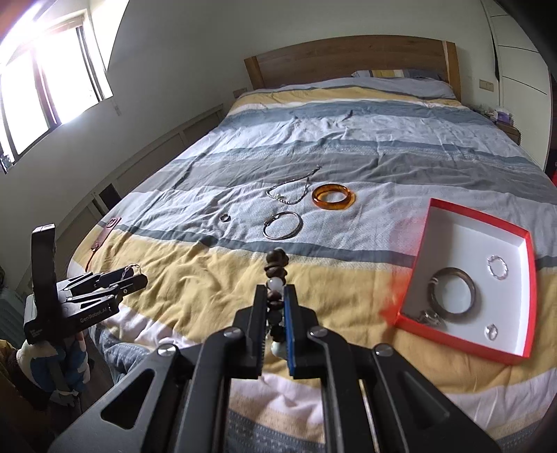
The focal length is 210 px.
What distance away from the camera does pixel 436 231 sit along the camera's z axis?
26.6 cm

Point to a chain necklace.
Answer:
(296, 190)

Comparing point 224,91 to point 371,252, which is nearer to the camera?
point 371,252

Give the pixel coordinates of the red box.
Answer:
[522,292]

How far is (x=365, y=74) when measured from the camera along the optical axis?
1.183 m

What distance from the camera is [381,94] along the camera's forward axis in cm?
99.0

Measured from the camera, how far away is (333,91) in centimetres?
112.8

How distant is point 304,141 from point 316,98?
30.34 inches

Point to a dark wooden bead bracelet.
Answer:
[275, 266]

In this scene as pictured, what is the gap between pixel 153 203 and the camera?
0.590m

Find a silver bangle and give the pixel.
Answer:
(283, 224)

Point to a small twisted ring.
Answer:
[497, 266]

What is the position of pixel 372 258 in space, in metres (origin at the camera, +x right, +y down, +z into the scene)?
(0.134, 0.033, 0.274)

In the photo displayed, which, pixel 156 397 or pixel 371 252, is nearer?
pixel 156 397

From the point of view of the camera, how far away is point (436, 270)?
22.7 cm

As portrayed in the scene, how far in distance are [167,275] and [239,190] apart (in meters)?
0.264

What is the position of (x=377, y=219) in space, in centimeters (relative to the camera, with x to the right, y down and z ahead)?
(16.8, -2.4, 32.4)

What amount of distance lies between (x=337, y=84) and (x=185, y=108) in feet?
4.267

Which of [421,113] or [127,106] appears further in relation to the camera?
[127,106]

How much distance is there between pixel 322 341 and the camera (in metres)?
0.069

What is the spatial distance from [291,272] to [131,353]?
262mm

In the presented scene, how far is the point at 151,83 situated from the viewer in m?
1.164

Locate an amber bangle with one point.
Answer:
(334, 196)
